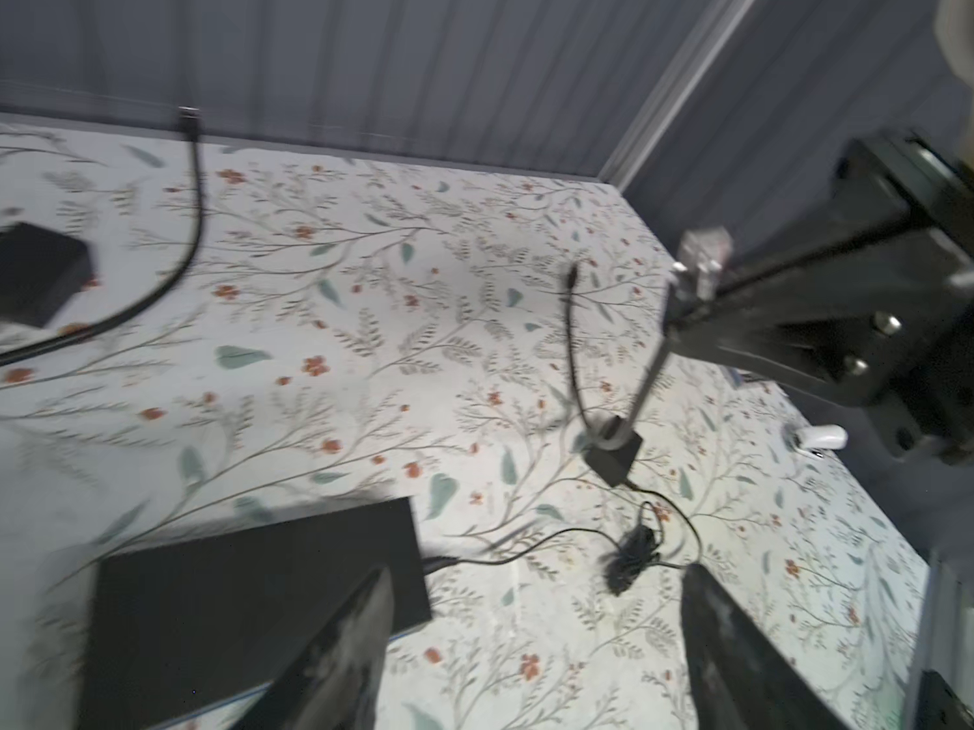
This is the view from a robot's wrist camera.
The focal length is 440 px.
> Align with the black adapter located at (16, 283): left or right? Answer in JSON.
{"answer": "left"}
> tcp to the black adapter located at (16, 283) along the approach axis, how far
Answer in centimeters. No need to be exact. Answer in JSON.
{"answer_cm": 16}
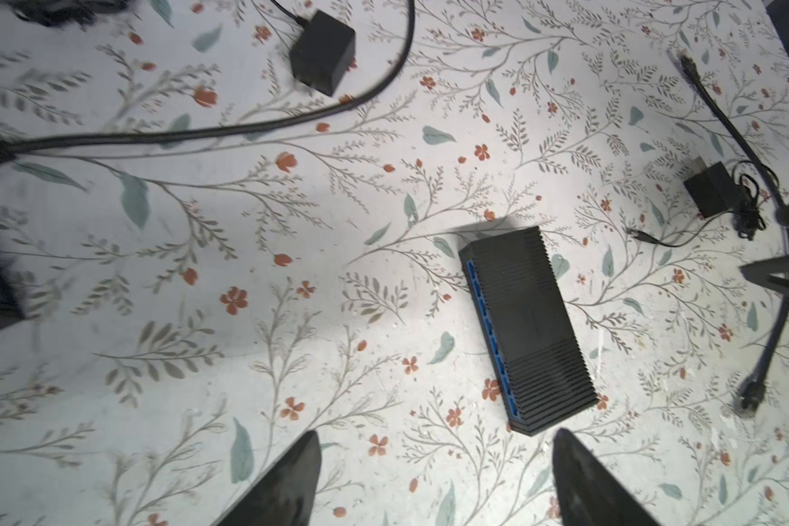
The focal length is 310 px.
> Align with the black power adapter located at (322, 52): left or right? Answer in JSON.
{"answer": "left"}
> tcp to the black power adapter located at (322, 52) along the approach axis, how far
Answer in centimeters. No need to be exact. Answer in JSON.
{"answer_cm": 23}
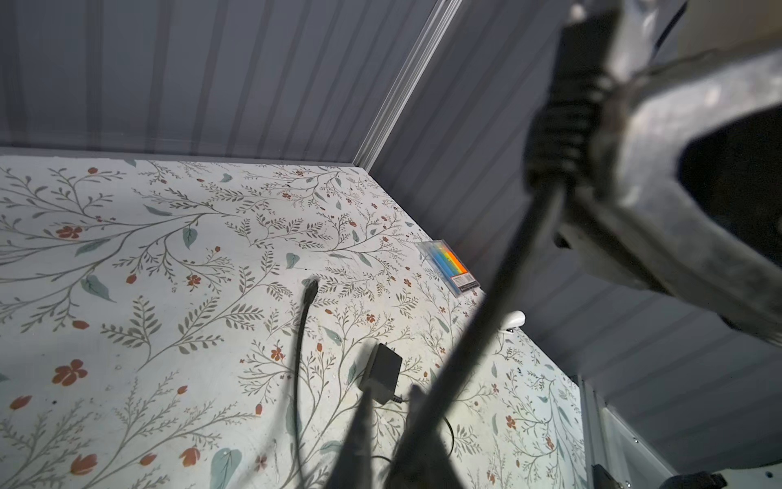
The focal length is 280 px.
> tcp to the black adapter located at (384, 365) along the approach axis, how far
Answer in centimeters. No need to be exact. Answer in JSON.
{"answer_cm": 16}
